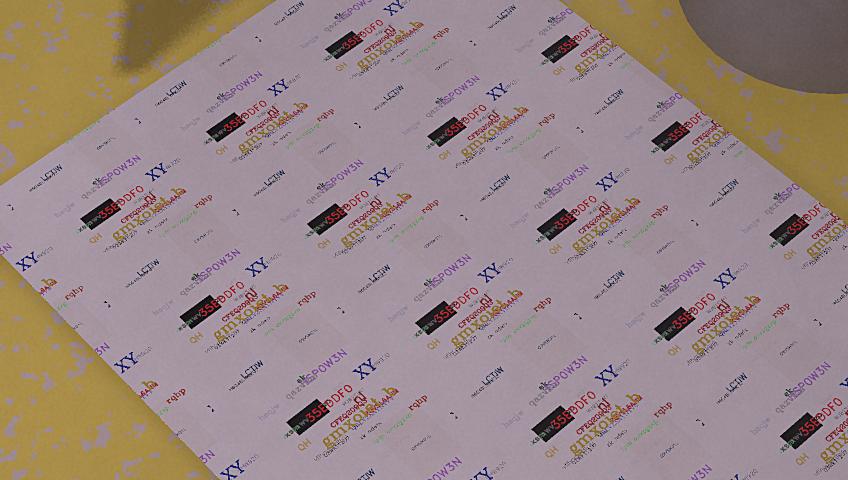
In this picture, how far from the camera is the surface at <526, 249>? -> around 682 millimetres
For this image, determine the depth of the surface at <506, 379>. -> around 653 millimetres
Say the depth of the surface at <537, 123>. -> around 712 millimetres
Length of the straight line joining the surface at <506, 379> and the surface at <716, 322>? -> around 70 millimetres
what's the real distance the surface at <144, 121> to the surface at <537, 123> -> around 135 millimetres
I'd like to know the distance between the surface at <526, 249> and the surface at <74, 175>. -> around 155 millimetres
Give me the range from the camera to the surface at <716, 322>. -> around 663 millimetres
